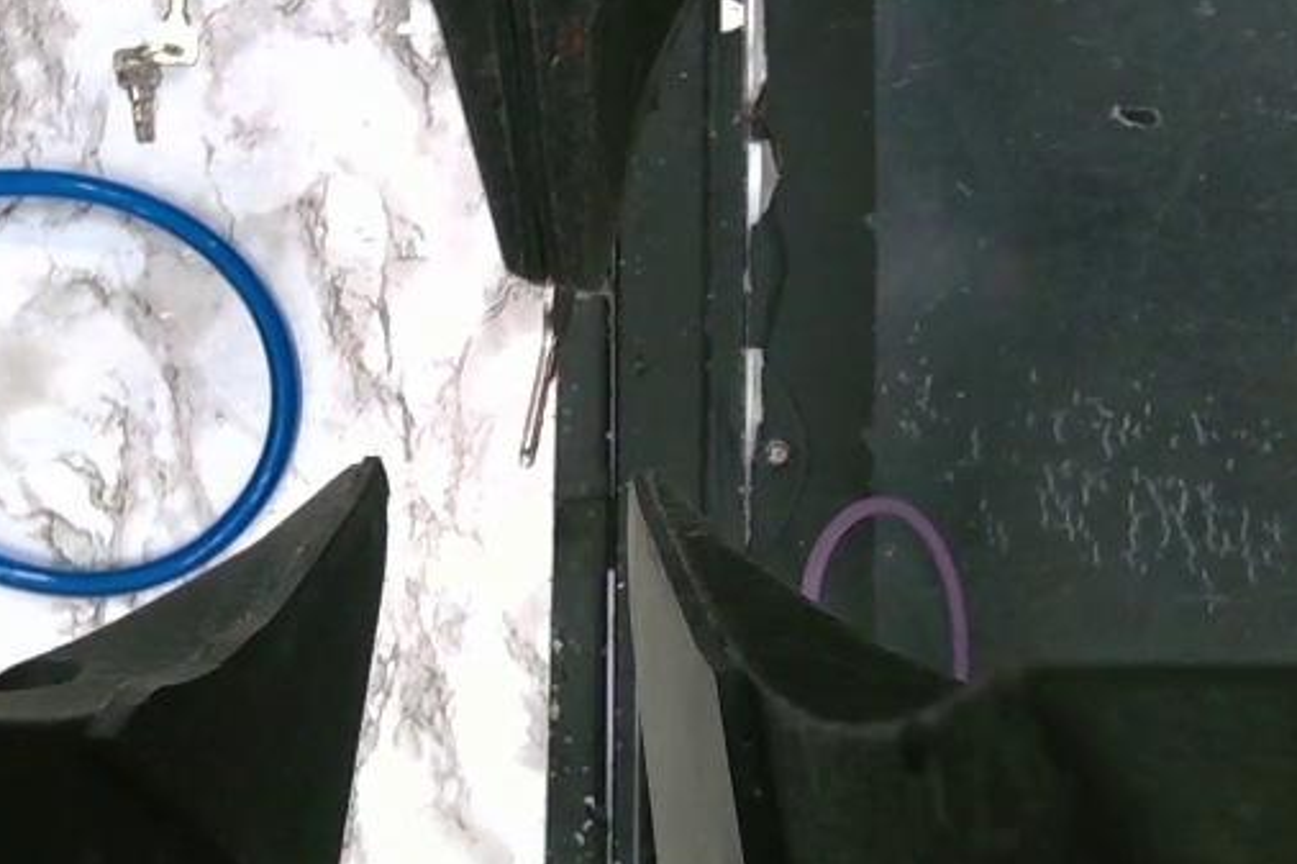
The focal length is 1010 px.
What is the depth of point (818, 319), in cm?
47.4
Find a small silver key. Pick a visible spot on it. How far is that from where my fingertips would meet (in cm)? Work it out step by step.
Where the fingertips would meet: at (507, 495), depth ≈ 14.9 cm
Small silver key: at (137, 67), depth ≈ 43.8 cm
Ahead = object depth − fingertip depth = 43.8 − 14.9 = 28.9 cm
Right of the fingertips ≈ -17.5 cm
Down from the fingertips ≈ -15.1 cm
Straight-line distance = √(ahead² + right² + down²) = √(28.9² + (-17.5)² + (-15.1)²) = 37.0 cm
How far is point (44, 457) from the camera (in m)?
0.437
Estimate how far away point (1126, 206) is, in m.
0.491
